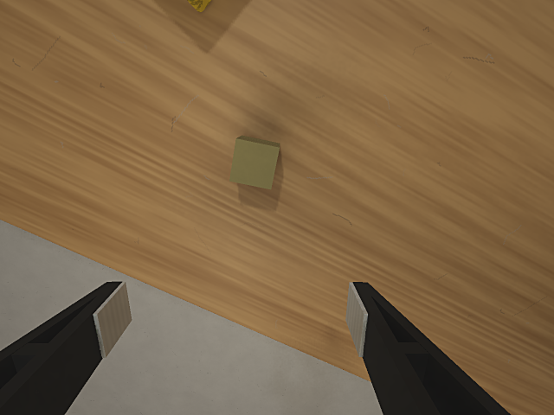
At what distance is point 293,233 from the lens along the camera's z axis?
8.55 inches

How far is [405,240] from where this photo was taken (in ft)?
0.714

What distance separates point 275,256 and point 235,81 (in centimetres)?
12.7

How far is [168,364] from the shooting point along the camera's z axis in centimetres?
112.4

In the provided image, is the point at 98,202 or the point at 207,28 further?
the point at 98,202

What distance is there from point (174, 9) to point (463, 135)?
0.200 m

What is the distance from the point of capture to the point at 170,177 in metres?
0.205

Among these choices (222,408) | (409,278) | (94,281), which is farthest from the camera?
(222,408)

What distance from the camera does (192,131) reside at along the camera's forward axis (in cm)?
19.5

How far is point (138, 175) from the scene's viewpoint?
205 mm

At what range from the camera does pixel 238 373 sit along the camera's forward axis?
1.131 metres

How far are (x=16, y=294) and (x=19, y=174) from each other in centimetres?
116.8

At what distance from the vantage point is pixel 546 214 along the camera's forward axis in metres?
0.209

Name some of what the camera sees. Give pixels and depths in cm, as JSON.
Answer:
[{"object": "cube", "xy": [254, 162], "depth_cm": 17.5}]

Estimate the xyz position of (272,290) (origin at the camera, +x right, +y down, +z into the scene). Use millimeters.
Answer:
(-4, 67, 233)

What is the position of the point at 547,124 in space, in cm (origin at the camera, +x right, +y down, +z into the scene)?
(17.8, -5.4, 19.0)

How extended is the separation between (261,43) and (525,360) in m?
0.333

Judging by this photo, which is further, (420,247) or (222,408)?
(222,408)
